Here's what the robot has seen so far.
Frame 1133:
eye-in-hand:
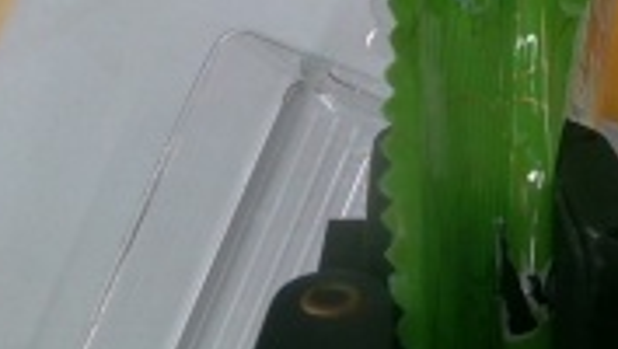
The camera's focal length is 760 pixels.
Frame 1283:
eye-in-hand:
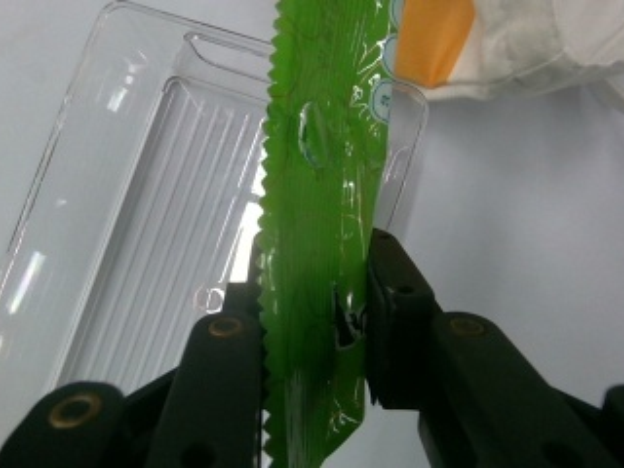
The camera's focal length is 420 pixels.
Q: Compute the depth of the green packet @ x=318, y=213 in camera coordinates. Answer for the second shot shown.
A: 84 millimeters.
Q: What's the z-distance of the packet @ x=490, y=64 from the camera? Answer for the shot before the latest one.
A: That's 84 millimeters.
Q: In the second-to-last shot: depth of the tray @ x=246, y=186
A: Around 348 millimeters.
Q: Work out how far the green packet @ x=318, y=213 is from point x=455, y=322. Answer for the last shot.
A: Estimated: 32 millimeters.
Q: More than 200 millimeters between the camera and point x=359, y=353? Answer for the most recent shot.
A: nope
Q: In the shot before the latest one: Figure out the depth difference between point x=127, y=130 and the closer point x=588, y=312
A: About 295 millimeters further away.
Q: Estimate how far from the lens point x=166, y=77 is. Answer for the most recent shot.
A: Depth: 264 millimeters.
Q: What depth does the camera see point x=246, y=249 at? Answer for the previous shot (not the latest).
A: Somewhere near 345 millimeters.
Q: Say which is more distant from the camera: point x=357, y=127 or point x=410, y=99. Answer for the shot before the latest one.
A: Point x=357, y=127 is further.
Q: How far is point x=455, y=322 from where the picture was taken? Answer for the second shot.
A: The depth is 76 millimeters.
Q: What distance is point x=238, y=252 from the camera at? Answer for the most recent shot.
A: About 254 millimeters from the camera.
